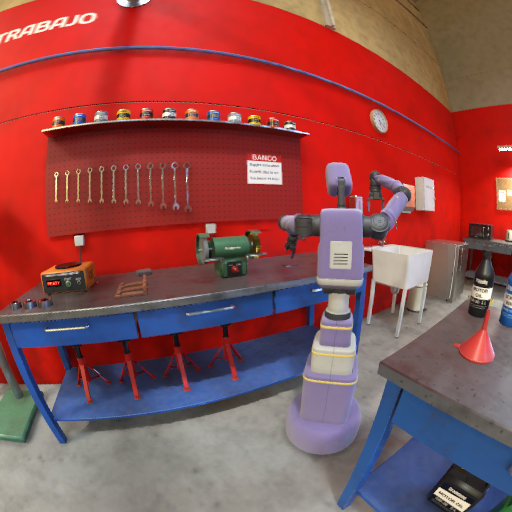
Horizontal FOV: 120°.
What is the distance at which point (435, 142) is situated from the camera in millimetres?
3039

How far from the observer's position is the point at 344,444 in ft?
3.129

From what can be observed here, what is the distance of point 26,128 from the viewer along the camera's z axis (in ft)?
3.373

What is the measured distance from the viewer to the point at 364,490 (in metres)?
0.579

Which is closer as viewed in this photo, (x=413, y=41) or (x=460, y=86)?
(x=413, y=41)

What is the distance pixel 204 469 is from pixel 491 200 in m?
5.652

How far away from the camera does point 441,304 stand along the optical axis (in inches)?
107.78

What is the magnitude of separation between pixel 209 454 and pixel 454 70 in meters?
7.027

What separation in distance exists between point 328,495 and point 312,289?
1.111m

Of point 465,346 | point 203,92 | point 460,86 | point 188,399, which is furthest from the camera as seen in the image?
point 460,86

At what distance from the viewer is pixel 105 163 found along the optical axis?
134.9 centimetres

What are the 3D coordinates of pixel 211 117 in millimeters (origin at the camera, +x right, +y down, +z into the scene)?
(-310, -966, 1502)

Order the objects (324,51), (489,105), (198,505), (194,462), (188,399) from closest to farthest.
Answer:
(198,505), (194,462), (188,399), (324,51), (489,105)

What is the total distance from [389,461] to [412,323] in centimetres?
207.0

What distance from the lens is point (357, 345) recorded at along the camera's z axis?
1649 mm

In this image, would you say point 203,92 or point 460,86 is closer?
point 203,92

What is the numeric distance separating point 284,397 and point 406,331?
1.599 m

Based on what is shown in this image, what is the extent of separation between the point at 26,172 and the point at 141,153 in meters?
0.898

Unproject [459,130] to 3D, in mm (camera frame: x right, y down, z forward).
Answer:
(4203, -2592, 3340)

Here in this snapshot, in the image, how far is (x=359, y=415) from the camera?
1044mm

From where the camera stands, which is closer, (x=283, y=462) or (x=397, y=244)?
(x=283, y=462)

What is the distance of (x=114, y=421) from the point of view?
1146mm

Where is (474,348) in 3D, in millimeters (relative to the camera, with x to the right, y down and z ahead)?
(547, 232, 408)
